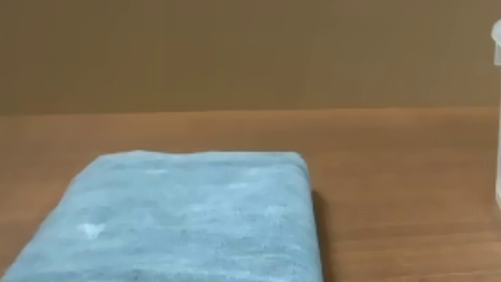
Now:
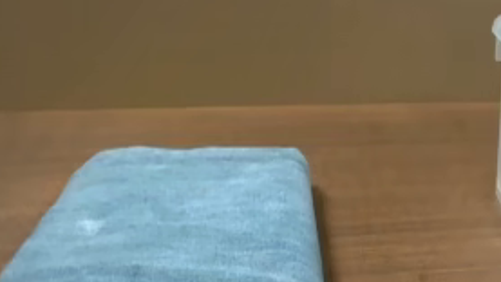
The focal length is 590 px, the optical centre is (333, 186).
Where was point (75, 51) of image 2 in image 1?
[75, 56]
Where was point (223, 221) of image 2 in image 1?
[223, 225]
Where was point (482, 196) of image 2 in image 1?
[481, 200]
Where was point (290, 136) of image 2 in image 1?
[290, 141]
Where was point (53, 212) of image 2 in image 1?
[54, 216]
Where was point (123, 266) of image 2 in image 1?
[124, 271]
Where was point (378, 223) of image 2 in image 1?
[378, 227]
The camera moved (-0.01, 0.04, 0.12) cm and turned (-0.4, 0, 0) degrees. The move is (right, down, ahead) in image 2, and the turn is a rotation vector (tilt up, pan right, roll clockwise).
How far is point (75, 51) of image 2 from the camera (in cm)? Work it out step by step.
Match in image 1: (75, 56)
Lens distortion: small
Without the rotation = (75, 56) rotated by (0.4, 0, 0) degrees = (75, 52)
Parallax in y = 52 − 51 = 1 px, too small to triangulate
Estimated depth ≈ 58.2 cm
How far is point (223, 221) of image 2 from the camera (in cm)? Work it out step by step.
Match in image 1: (223, 225)
Lens distortion: small
Without the rotation = (223, 225) rotated by (0.4, 0, 0) degrees = (223, 221)
Parallax in x = 223 − 223 = 0 px, too small to triangulate
Estimated depth ≈ 35.6 cm
